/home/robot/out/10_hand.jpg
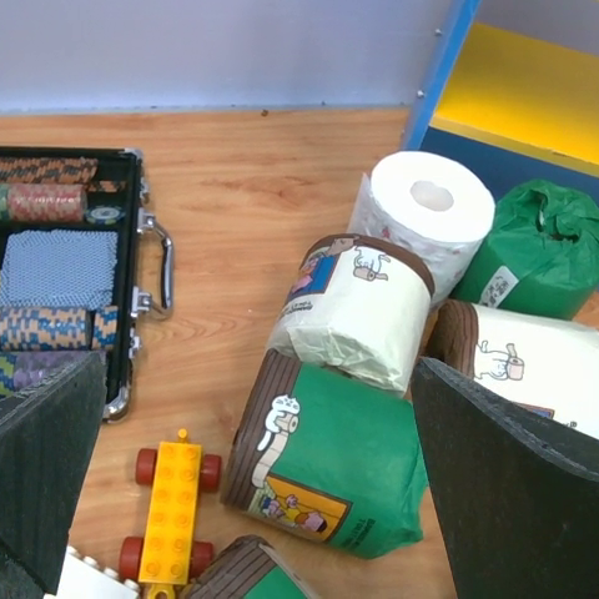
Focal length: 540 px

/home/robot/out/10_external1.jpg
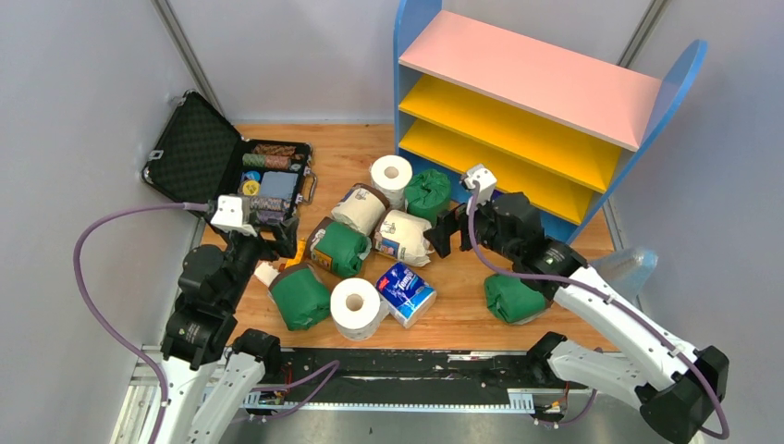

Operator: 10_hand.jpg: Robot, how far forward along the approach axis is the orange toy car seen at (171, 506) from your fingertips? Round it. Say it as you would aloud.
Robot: five centimetres
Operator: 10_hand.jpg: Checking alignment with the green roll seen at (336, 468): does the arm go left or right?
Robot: right
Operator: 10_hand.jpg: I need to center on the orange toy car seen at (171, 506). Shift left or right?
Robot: left
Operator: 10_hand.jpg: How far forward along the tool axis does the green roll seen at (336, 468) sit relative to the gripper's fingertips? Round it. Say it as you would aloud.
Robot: five centimetres
